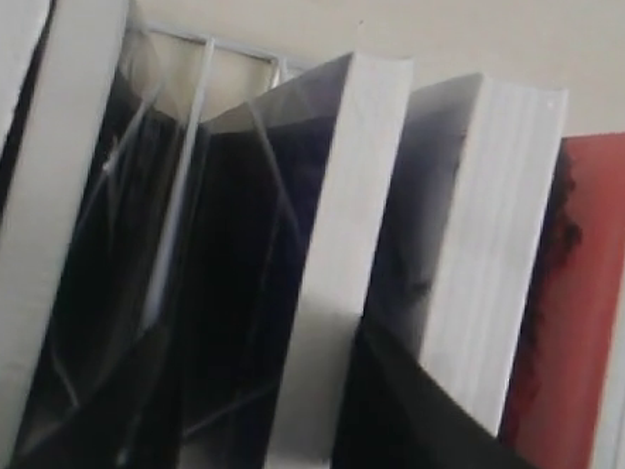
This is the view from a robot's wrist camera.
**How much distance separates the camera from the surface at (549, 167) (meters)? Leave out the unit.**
0.128

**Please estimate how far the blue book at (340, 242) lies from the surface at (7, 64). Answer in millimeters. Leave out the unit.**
62

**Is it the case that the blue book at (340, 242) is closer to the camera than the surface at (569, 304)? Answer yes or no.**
Yes.

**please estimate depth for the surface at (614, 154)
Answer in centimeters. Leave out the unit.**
13.9

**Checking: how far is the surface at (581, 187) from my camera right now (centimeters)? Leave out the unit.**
14.6

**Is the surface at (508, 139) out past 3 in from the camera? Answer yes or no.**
Yes.

